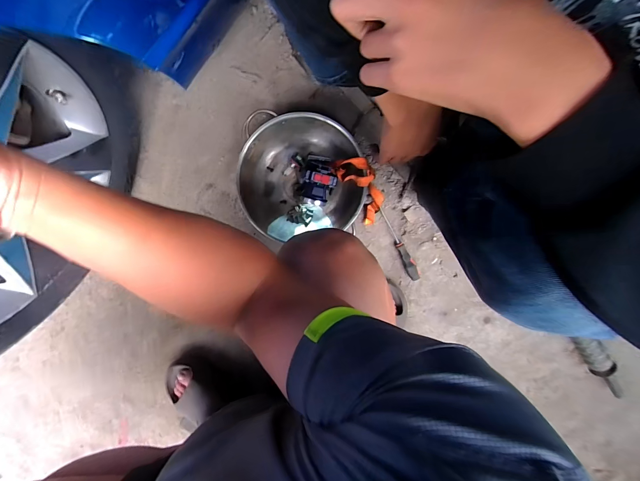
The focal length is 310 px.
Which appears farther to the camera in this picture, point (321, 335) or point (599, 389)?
point (599, 389)

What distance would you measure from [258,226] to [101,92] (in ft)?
1.110

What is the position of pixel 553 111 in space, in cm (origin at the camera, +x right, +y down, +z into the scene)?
(11.8, -6.5, 15.7)

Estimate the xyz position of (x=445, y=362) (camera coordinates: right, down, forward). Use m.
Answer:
(0.092, 0.089, 0.226)

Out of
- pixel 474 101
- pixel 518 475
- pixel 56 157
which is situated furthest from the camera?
pixel 56 157

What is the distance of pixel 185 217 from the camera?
0.286m

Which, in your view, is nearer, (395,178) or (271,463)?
(271,463)

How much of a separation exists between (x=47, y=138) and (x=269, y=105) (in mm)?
392

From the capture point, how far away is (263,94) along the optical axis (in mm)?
667

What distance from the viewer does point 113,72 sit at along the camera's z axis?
19.11 inches

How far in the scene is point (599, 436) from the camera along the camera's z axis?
85.6 centimetres

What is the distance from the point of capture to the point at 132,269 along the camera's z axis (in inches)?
10.42

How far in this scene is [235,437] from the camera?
304mm

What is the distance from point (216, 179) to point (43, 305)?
391 mm

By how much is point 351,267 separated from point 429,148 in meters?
0.185

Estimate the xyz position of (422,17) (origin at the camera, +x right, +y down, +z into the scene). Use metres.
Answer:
(0.057, -0.124, 0.172)

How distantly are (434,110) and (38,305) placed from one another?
704 mm

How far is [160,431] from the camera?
0.729 m

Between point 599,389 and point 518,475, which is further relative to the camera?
point 599,389

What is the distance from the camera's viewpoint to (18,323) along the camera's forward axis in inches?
20.54

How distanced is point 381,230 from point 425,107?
1.352ft

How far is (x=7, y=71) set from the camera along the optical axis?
35.8cm

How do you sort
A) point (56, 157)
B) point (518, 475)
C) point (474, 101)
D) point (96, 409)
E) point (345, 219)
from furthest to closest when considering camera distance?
1. point (96, 409)
2. point (345, 219)
3. point (56, 157)
4. point (474, 101)
5. point (518, 475)
